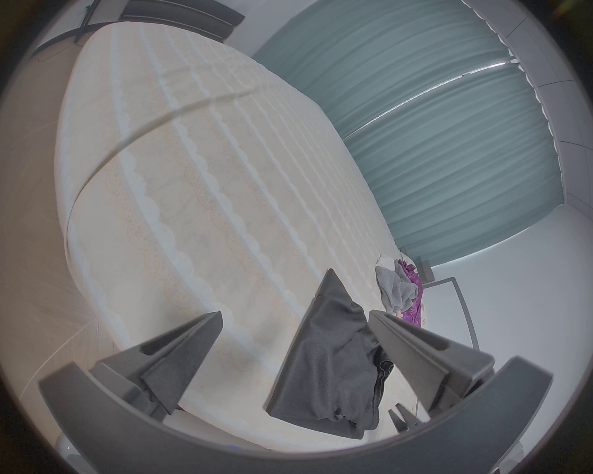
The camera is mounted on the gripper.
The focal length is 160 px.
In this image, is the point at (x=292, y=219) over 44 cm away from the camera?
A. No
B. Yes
A
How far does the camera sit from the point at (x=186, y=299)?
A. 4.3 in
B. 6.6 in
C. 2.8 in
A
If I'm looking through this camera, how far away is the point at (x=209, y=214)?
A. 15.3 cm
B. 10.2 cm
A
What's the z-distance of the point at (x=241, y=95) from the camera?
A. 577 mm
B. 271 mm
B
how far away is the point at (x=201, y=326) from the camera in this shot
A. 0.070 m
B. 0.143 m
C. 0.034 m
A
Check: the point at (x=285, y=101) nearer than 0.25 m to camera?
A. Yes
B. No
B
